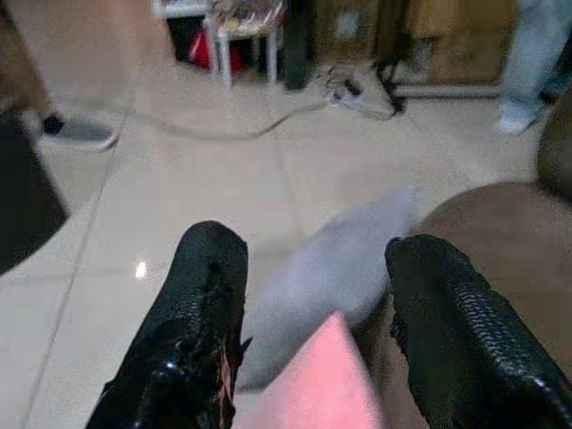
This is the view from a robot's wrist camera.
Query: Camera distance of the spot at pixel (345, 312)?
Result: 0.442 meters
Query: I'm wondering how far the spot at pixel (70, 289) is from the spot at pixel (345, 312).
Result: 0.740 meters
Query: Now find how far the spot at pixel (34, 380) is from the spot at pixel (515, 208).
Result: 0.899 meters
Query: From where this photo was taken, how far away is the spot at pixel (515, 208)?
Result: 0.494 meters
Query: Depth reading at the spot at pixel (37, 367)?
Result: 0.773 meters
